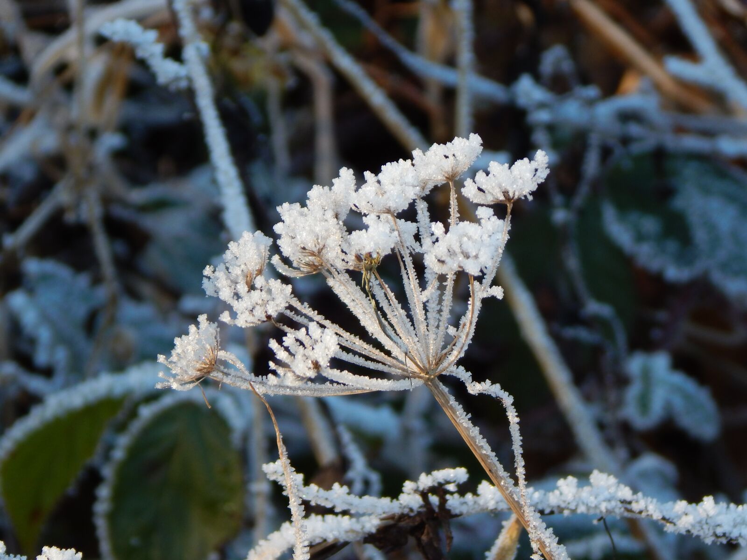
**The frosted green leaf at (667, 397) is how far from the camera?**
approximately 258 mm

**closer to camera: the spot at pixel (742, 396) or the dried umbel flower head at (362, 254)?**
the dried umbel flower head at (362, 254)

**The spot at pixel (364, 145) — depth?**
approximately 313 mm

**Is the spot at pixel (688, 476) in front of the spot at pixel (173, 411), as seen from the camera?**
nope

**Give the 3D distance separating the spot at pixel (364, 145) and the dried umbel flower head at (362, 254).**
approximately 181 mm

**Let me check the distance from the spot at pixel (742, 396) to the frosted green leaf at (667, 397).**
approximately 71 mm

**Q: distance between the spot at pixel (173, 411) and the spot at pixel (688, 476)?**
approximately 155 mm

